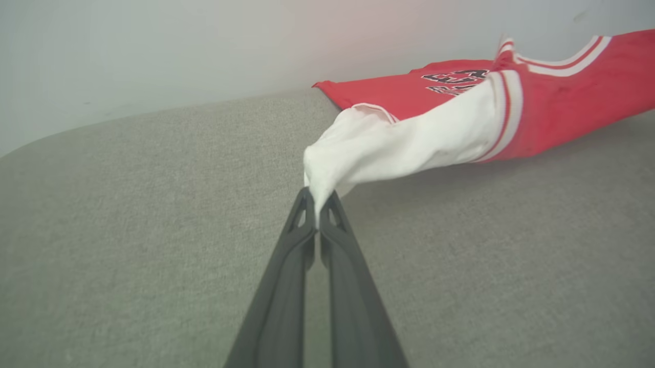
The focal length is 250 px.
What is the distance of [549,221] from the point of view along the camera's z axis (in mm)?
181

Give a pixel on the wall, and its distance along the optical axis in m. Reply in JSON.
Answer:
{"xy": [153, 51], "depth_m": 0.403}

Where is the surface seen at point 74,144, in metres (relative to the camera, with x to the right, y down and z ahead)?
(-0.275, -0.035, 0.260)

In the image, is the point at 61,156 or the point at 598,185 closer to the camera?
the point at 598,185

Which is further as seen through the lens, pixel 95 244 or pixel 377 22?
pixel 377 22

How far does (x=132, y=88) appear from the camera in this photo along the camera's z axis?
0.43m

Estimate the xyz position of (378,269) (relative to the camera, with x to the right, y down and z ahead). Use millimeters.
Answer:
(34, 60, 159)

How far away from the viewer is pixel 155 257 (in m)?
0.17

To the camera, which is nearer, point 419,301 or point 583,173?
point 419,301

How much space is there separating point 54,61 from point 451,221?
23.60 inches

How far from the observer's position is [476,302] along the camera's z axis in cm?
14.6

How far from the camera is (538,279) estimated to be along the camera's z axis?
0.505 feet

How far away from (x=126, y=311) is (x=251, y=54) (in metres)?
0.43

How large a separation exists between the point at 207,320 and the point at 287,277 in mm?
111

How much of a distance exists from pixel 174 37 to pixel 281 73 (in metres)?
0.19

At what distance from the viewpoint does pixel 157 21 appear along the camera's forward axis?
375 millimetres

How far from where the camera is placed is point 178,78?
1.454 feet

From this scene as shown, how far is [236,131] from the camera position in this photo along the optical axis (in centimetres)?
26.3
